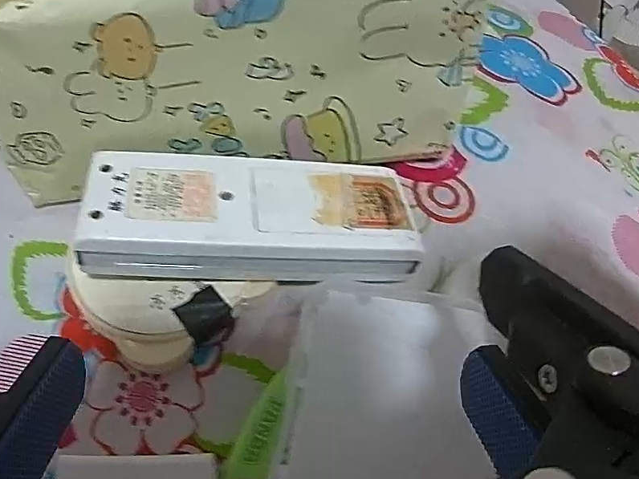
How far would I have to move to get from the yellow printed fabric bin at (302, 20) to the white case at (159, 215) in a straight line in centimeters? 8.1
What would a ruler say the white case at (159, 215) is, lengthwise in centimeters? 11.7
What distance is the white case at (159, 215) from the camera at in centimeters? 16.1
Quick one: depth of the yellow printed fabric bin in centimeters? 15.7
